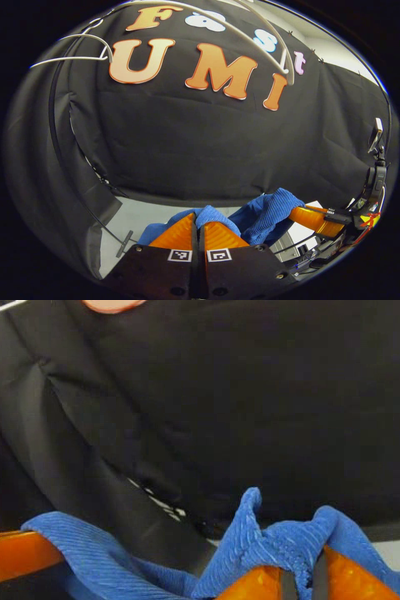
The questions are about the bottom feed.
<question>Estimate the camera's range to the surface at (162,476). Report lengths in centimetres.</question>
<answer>110.0 centimetres</answer>
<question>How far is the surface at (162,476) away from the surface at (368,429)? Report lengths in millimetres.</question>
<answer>673 millimetres</answer>
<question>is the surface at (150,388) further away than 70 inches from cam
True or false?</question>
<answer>false</answer>
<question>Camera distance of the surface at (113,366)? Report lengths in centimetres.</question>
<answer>89.8 centimetres</answer>
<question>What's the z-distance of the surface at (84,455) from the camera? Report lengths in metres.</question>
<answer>1.005 metres</answer>
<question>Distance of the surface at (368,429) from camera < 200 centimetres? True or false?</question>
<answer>true</answer>
